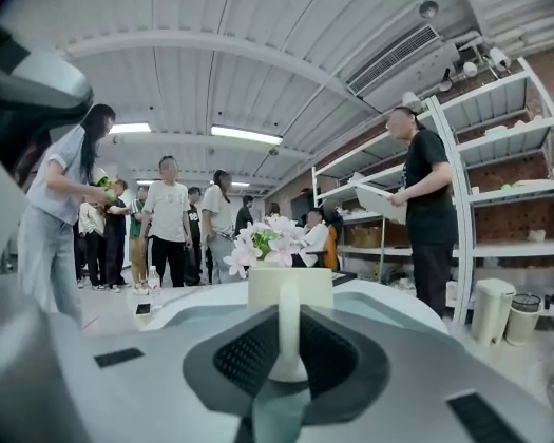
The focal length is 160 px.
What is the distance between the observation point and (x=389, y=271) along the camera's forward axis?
198.1 centimetres

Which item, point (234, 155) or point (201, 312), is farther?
point (234, 155)

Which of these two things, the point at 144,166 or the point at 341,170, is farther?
the point at 144,166

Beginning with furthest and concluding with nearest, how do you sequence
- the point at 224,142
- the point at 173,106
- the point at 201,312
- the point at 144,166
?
the point at 144,166, the point at 224,142, the point at 173,106, the point at 201,312

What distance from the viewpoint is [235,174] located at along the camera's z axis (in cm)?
558.4

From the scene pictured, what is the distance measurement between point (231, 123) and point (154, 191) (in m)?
2.307

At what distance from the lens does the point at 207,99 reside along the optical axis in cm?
219.9

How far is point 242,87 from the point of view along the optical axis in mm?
2029

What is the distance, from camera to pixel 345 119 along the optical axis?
2.775 metres

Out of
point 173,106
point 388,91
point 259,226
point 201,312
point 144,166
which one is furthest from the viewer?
point 144,166

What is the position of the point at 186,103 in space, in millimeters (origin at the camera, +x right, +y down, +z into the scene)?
(-1573, -2017, 2205)

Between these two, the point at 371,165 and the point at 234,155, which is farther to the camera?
the point at 234,155

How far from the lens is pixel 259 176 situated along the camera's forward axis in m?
5.951

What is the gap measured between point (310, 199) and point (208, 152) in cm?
298.4

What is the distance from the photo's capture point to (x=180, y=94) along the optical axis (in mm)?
1975

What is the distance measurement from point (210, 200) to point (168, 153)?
3434mm

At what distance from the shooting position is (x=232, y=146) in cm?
344.7

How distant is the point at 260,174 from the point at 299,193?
1803mm

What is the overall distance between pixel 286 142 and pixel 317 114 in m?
1.178

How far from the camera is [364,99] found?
5.937 feet

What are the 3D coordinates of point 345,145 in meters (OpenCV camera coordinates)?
(1.443, -1.644, 3.051)

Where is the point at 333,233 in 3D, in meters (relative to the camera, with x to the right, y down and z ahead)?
(0.687, 0.145, 1.848)

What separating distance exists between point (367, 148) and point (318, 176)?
1899mm
